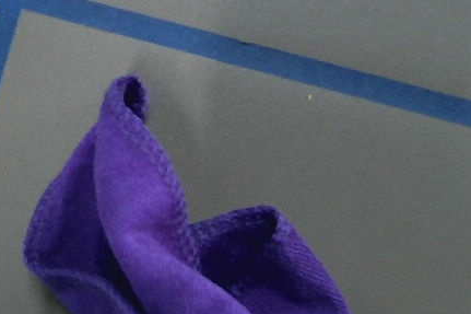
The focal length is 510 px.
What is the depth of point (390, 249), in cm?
19.4
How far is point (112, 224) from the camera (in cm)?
14.1
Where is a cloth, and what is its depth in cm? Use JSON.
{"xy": [220, 312], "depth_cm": 13.3}
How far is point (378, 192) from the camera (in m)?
0.195
